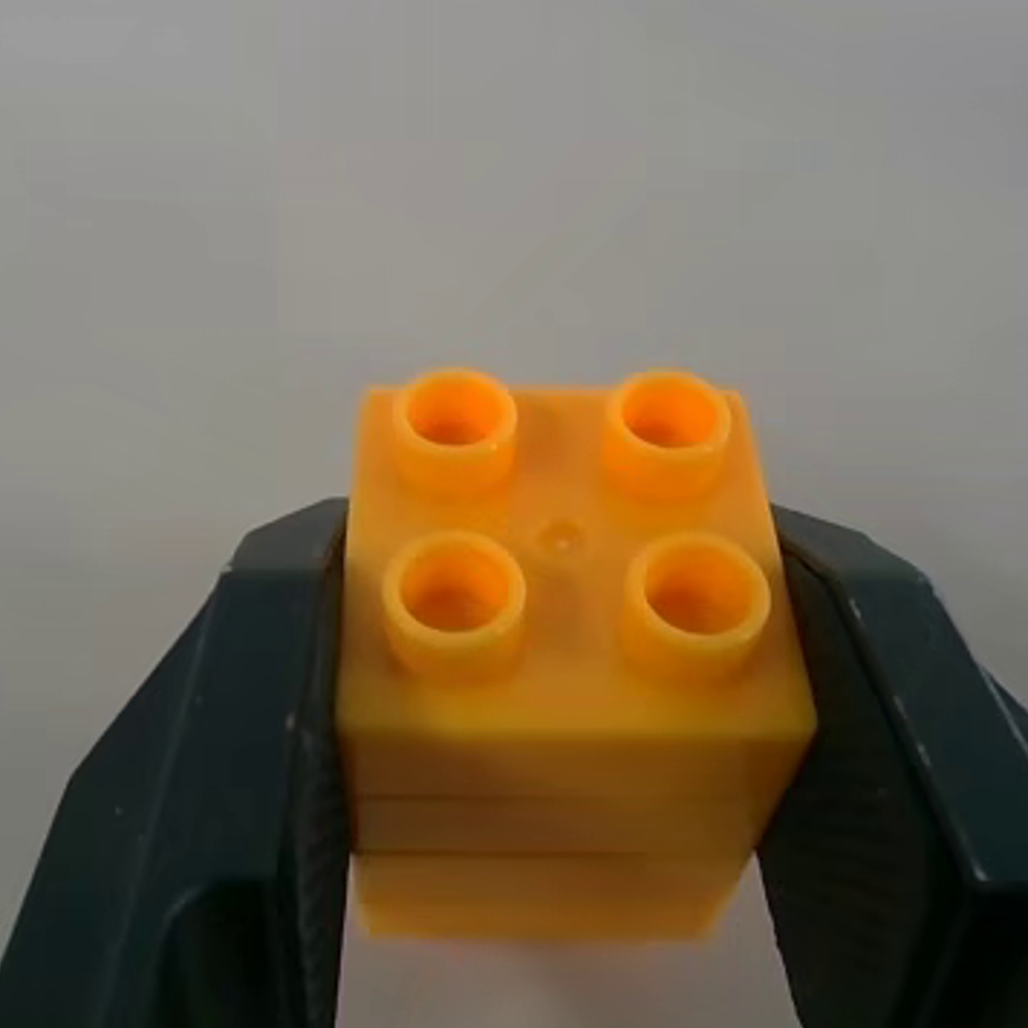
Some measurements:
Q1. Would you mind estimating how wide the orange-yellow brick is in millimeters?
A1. 31

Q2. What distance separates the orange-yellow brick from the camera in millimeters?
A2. 77

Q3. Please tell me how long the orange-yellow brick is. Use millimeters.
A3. 46

